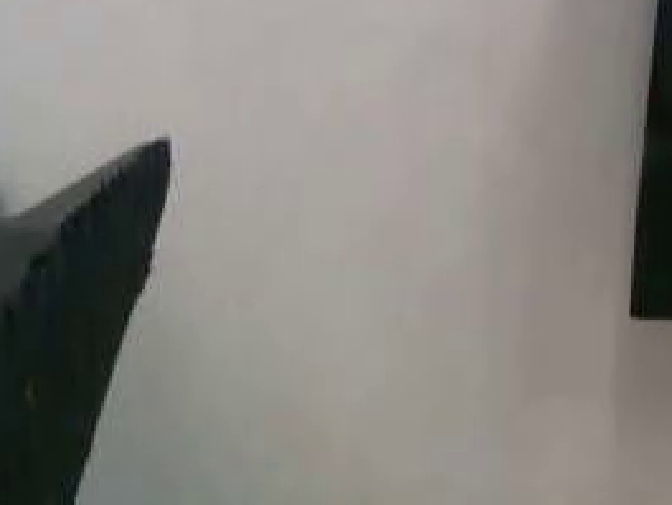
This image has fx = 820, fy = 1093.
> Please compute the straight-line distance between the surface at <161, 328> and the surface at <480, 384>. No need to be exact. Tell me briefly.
That's roughly 22 centimetres.
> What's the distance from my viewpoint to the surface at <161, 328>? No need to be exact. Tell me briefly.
It's about 59 centimetres away.
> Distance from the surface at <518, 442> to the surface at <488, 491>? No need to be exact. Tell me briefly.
That's roughly 4 centimetres.
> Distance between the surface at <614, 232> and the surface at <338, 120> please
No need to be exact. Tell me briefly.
Best guess: 19 centimetres.
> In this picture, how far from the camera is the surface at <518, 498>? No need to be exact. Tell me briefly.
I'd estimate 60 centimetres.
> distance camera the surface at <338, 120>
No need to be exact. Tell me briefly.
About 53 centimetres.
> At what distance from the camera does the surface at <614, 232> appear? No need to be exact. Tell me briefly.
Depth: 53 centimetres.
